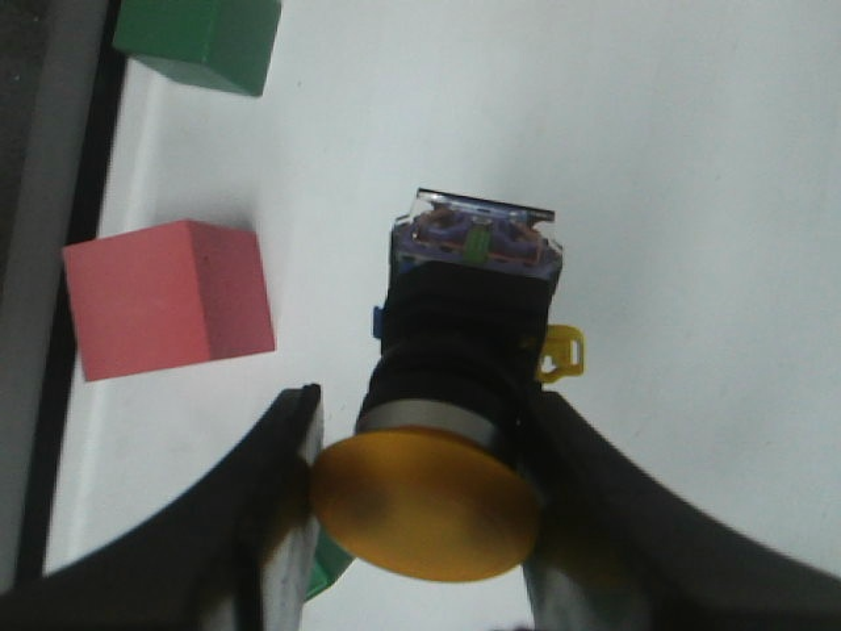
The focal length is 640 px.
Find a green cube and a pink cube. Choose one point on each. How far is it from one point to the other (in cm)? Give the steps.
Green cube: pixel (214, 45), depth ≈ 27.9 cm
Pink cube: pixel (171, 295), depth ≈ 26.4 cm
Difference in the image plane ≈ 10.8 cm
Depth difference = 27.9 − 26.4 = 1.5 cm
Distance = √(difference in the image plane² + depth difference²) = √(10.8² + 1.5²) = 10.9 cm
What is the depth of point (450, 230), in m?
0.129
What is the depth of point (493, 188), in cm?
29.5
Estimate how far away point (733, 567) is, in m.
0.064
